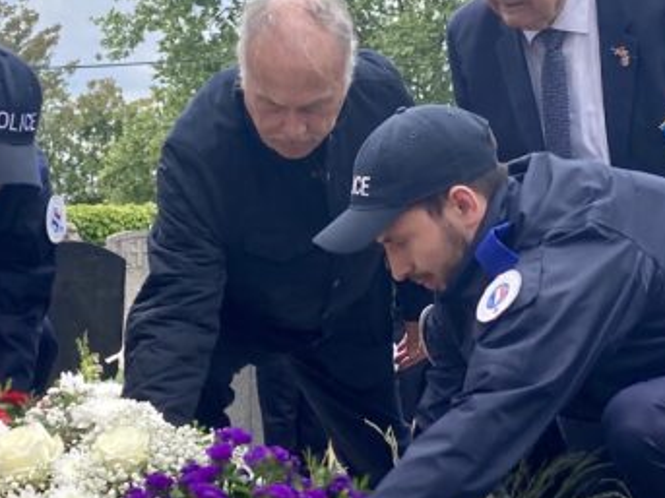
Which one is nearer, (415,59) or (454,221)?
(454,221)

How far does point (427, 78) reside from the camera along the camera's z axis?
32.6 metres

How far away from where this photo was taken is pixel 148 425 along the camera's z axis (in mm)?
3835

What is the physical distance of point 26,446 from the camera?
3732 mm

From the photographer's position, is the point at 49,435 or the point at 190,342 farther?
the point at 190,342

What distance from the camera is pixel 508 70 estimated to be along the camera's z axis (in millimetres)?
4891

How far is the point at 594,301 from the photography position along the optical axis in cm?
371

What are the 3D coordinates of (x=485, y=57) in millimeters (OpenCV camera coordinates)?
(414, -519, 4951)

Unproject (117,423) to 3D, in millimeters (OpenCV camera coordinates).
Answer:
(-449, 365, 3842)

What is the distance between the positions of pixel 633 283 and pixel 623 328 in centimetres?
10

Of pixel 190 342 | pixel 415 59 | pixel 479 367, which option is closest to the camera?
pixel 479 367

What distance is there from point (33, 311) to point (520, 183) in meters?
1.44

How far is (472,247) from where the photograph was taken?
12.9 ft

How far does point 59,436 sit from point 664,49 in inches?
75.9

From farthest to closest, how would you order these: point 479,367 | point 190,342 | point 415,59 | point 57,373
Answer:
point 415,59, point 57,373, point 190,342, point 479,367

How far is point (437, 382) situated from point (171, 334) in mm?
703

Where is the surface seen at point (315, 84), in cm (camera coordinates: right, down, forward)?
(-4, -39, 438)

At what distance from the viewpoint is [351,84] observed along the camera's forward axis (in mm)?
4797

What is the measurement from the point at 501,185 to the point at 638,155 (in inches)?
40.0

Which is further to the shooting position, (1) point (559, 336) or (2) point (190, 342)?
(2) point (190, 342)

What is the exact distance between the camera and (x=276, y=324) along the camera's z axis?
5.03 m

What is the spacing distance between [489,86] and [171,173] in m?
0.89

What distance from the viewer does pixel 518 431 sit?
11.5 feet
